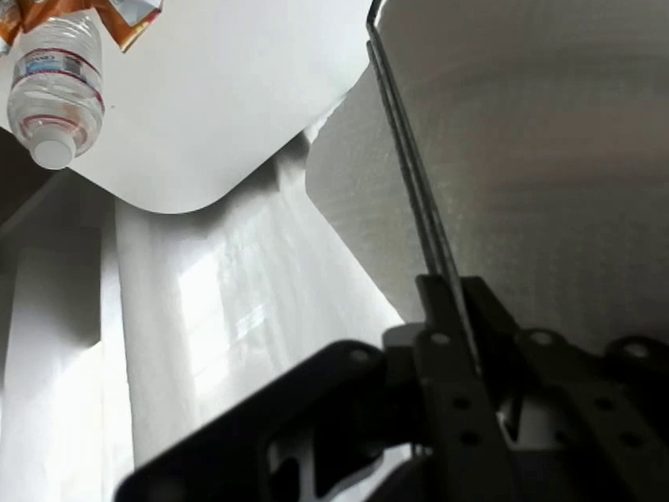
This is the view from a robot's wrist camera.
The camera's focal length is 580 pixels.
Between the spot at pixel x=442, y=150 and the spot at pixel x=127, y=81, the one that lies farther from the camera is the spot at pixel x=127, y=81.
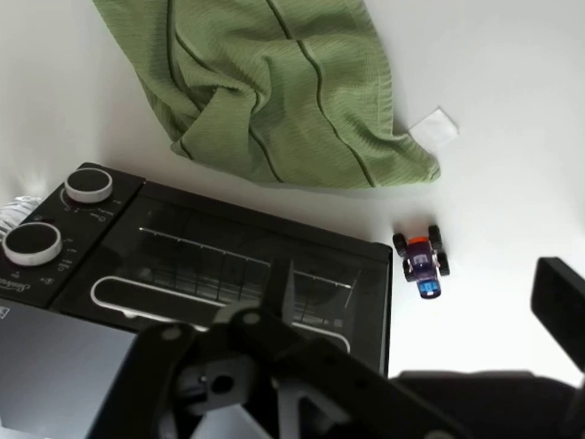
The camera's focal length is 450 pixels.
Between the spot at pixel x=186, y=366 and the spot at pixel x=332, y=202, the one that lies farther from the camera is the spot at pixel x=332, y=202.
